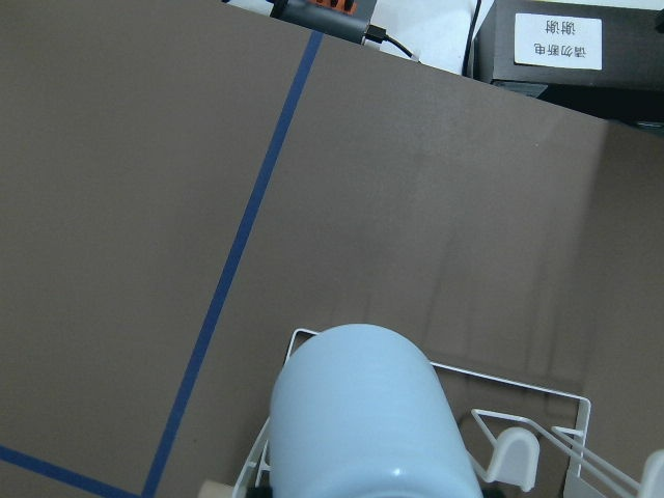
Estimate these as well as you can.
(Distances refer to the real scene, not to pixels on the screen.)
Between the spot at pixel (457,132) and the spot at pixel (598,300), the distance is 17.4 cm.
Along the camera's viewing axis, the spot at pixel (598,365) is 37.2 cm out.
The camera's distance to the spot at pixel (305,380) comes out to 15.9 cm.
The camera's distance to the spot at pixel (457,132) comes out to 39.2 cm.
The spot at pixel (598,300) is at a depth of 37.7 cm.
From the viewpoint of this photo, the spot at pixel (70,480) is 36.4 cm away.
